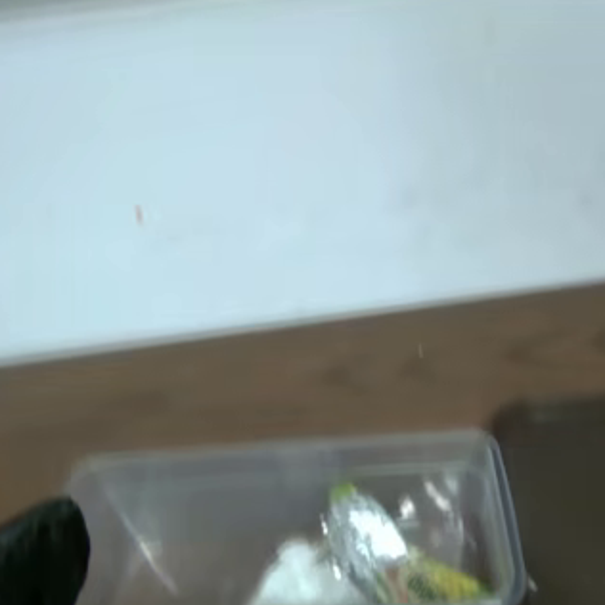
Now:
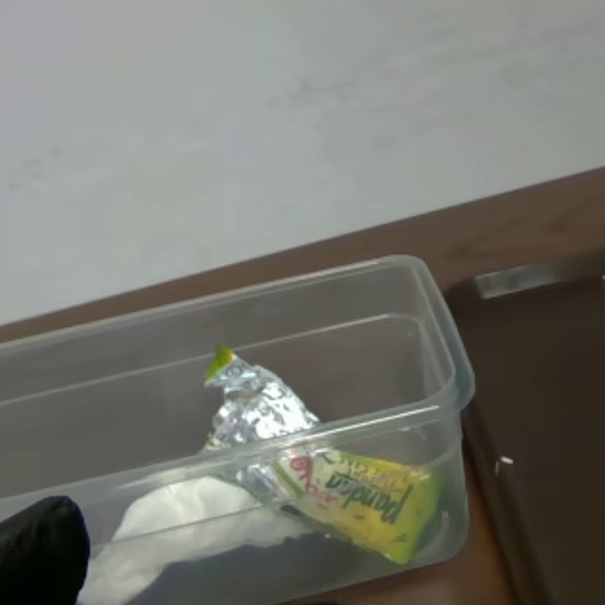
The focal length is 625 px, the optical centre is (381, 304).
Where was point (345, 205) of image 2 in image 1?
[424, 285]
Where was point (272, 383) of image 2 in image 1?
[377, 510]
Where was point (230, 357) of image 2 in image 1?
[350, 489]
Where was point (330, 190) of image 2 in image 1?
[414, 272]
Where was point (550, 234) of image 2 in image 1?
[592, 352]
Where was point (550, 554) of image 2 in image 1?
out of view
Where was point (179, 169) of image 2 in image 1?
[292, 246]
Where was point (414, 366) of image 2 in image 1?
[475, 497]
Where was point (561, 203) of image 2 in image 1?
out of view
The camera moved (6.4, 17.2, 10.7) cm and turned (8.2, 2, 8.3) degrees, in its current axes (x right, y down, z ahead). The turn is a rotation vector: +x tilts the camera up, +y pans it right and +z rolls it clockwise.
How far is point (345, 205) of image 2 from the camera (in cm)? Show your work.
In image 1: (424, 285)
Lens distortion: small
With the camera's turn undone = (424, 285) rotated by (-8.2, -2, -8.3) degrees = (406, 370)
Parallax in y = 370 − 205 = 165 px
Pixels from centre = 370 − 304 = 66 px
Depth = (focal length × move down − pixels from centre × move ahead) ÷ parallax = (625 × 17.2 − 66 × 10.7) ÷ 165 = (10750 − 706.2) ÷ 165 = 10043.8 ÷ 165 = 60.9 cm
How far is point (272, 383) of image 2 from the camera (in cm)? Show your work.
In image 1: (377, 510)
Lens distortion: small
With the camera's turn undone = (377, 510) rotated by (-8.2, -2, -8.3) degrees = (393, 614)
Parallax in y = 614 − 383 = 231 px
Pixels from centre = 614 − 304 = 310 px
Depth = (focal length × move down − pixels from centre × move ahead) ÷ parallax = (625 × 17.2 − 310 × 10.7) ÷ 231 = (10750 − 3317) ÷ 231 = 7433 ÷ 231 = 32.2 cm
